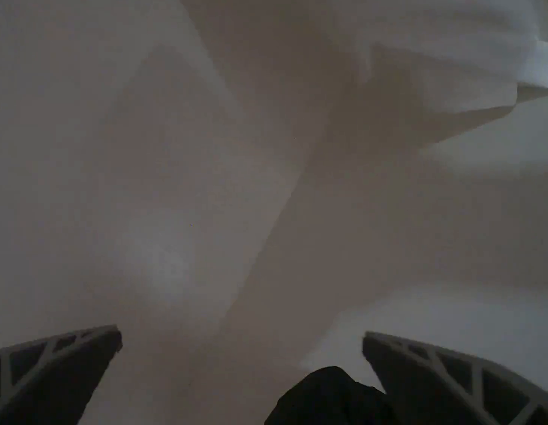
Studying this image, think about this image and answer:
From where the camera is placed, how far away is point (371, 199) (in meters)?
0.429

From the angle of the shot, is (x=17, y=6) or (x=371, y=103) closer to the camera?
(x=17, y=6)

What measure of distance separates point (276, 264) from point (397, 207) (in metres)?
0.164

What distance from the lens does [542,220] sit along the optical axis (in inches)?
11.28

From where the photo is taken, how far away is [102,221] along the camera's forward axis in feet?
1.209

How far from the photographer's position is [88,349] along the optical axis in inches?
3.46

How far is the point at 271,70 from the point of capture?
50.7 cm

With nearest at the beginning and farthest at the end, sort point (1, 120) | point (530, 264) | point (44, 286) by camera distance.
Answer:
point (530, 264) → point (1, 120) → point (44, 286)

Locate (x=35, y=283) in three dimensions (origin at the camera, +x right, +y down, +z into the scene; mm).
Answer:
(-235, 68, 326)

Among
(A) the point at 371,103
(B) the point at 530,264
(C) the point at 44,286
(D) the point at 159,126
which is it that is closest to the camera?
(B) the point at 530,264

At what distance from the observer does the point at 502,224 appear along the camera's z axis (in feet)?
1.014

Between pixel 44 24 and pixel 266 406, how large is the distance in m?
0.444

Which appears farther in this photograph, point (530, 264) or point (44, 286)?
point (44, 286)

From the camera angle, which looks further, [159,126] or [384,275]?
[159,126]

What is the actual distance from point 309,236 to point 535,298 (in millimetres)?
255

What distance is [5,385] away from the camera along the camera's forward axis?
0.211 feet

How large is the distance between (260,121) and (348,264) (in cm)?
23.0

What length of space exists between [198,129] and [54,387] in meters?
0.395

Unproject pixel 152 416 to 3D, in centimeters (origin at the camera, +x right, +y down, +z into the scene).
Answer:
(-14.6, 24.9, 40.9)

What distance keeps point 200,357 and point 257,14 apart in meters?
0.464

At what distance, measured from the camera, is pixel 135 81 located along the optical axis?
388mm

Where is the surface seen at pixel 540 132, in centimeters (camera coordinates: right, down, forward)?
(25.0, -7.5, 32.9)

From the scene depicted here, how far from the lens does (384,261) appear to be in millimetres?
369
